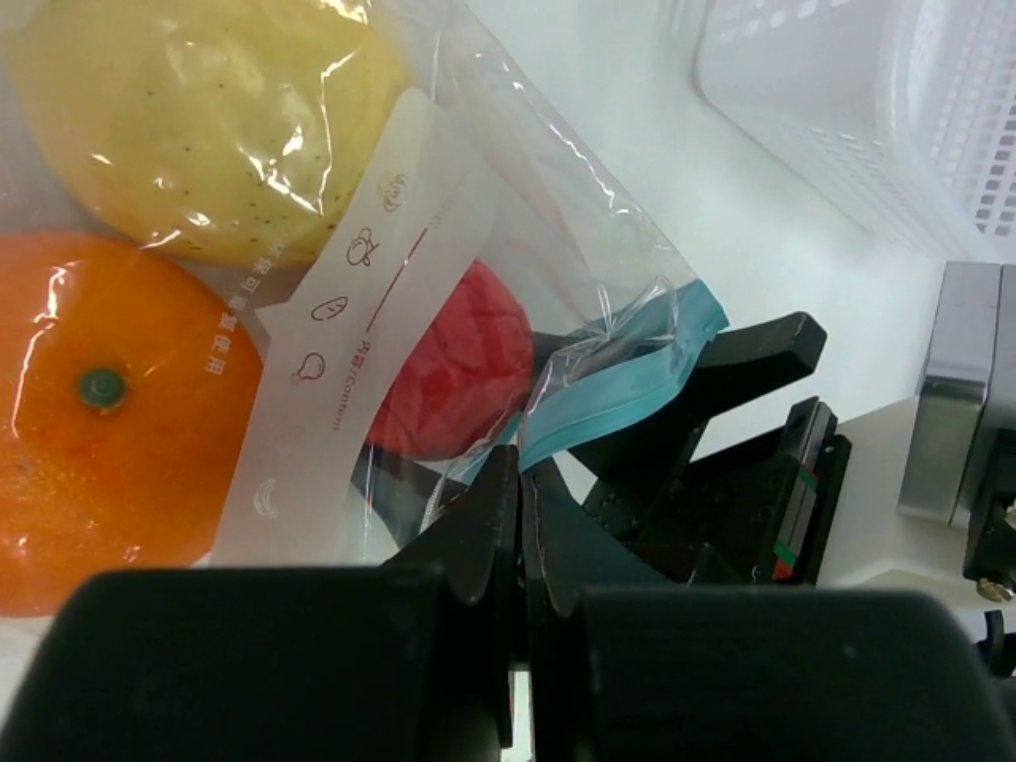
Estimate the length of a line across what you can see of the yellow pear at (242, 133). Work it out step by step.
Physical span: about 8.6 cm
Edges: (34, 133), (380, 133)
Span in pixels = 380 - 34 = 346 px
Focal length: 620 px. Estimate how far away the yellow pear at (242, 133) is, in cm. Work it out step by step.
Distance = focal length * physical span / span in pixels = 620 * 8.6 / 346 = 15.4 cm
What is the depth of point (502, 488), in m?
0.11
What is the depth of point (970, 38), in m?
0.45
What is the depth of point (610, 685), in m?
0.03
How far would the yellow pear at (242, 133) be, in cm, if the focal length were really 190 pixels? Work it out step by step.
Distance = focal length * physical span / span in pixels = 190 * 8.6 / 346 = 4.7 cm
